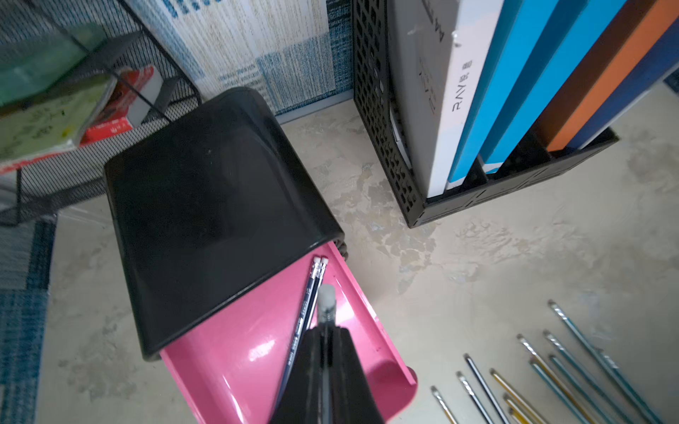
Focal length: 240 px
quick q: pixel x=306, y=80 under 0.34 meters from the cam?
no
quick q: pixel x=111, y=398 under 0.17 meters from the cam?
no
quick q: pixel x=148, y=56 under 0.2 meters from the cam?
no
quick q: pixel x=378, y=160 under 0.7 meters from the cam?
yes
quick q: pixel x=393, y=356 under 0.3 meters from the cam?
yes
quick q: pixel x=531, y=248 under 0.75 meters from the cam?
yes
